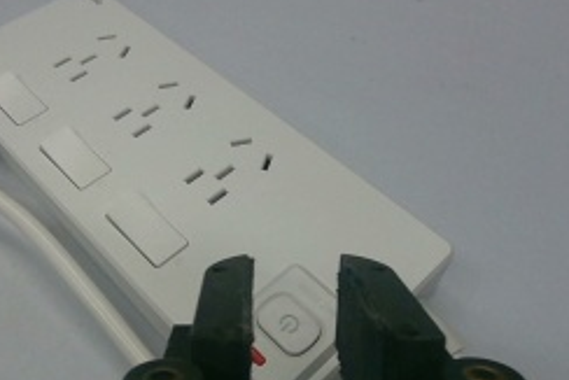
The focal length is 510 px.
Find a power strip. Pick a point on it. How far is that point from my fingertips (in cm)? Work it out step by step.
Where the fingertips would meet: pixel (291, 297), depth: about 11.2 cm
Power strip: pixel (185, 183), depth: about 18.1 cm
Ahead = object depth - fingertip depth = 18.1 - 11.2 = 6.9 cm
Right of the fingertips: about -3.2 cm
Down from the fingertips: about -3.7 cm
Distance = sqrt(ahead^2 + right^2 + down^2) = sqrt(6.9^2 + (-3.2)^2 + (-3.7)^2) = 8.5 cm
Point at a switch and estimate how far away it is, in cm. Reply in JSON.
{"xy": [5, 89], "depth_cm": 20.6}
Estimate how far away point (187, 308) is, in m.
0.156
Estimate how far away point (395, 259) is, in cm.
16.4
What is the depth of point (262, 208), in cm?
17.5
